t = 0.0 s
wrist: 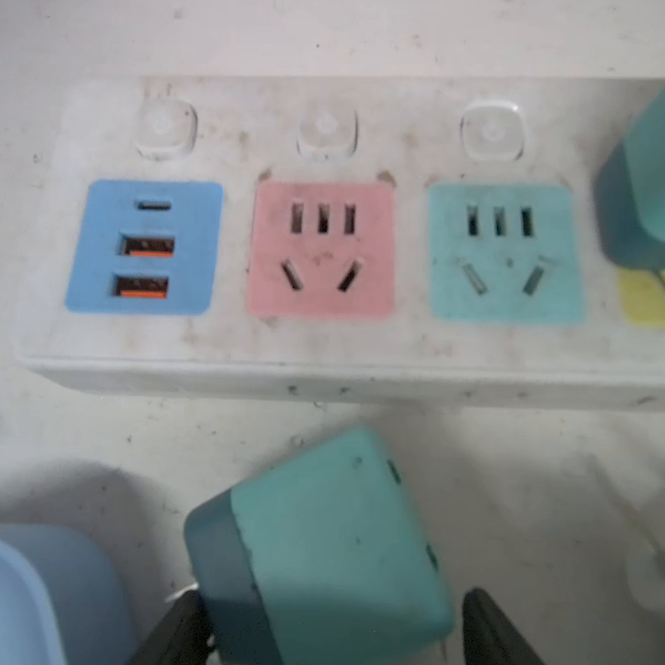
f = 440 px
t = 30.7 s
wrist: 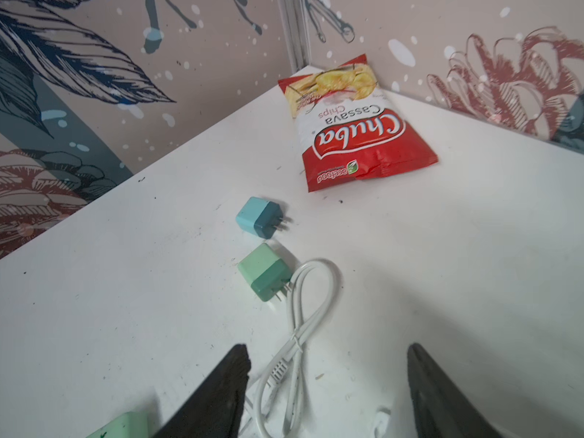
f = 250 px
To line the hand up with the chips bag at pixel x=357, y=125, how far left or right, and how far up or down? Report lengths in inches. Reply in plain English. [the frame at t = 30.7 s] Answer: The offset is 1.9 inches to the right and 1.4 inches up.
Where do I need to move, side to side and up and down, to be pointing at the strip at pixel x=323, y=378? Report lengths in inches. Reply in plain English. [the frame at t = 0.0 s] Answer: Move 0.1 inches to the left and 1.6 inches up.
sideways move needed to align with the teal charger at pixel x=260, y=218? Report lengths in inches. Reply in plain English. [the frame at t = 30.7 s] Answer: Probably 3.1 inches to the left.
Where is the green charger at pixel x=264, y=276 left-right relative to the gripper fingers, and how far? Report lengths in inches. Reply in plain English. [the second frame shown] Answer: 2.5 inches to the left to line up with the green charger at pixel x=264, y=276.
